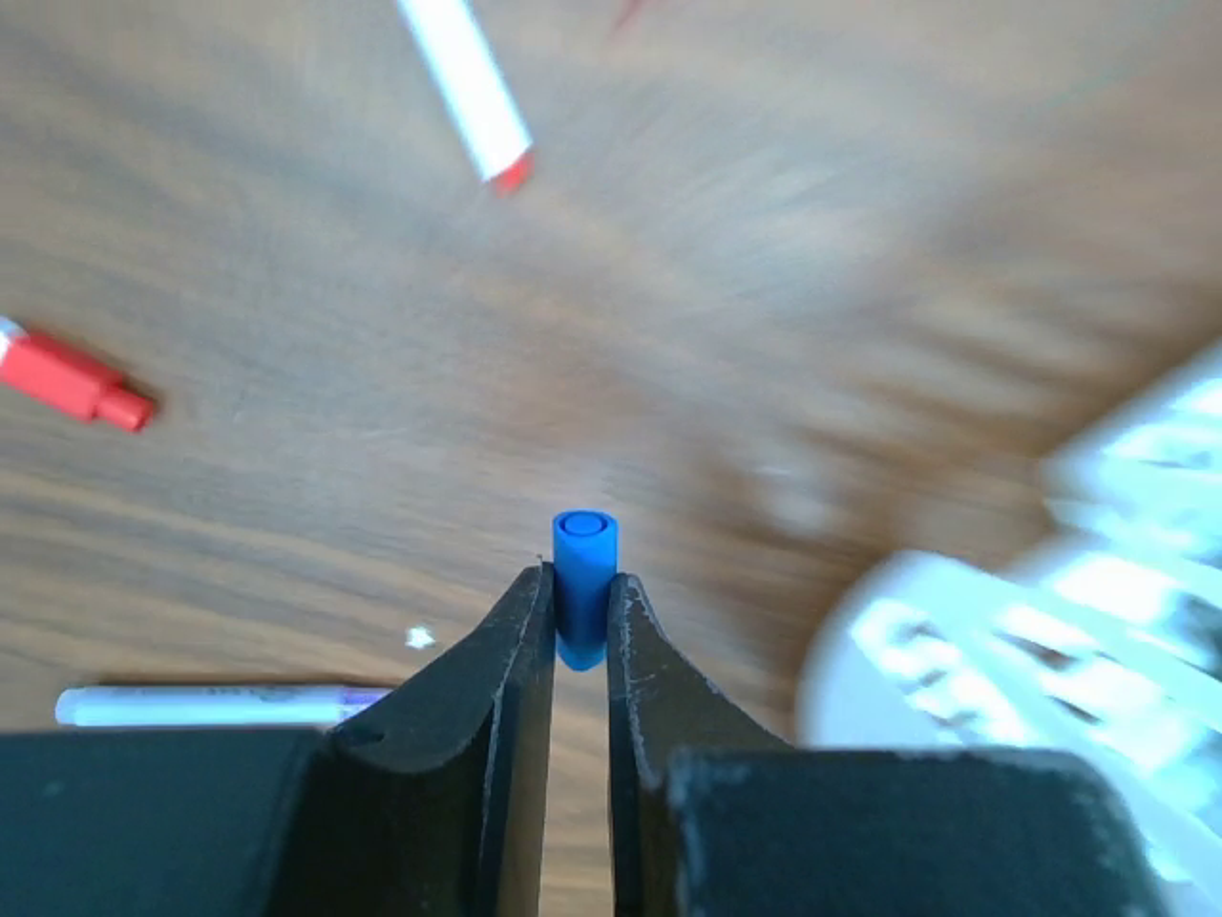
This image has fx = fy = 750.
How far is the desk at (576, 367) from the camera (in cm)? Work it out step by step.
Real size ≈ 31.8 cm
Endpoints: (126, 367), (1171, 367)
Apparent size = 1171 - 126 = 1045 px
Distance = focal length · real size / apparent size = 750 · 31.8 / 1045 = 22.8 cm
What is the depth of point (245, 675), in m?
0.233
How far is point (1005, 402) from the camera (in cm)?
23.7
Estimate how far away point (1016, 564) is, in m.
0.254
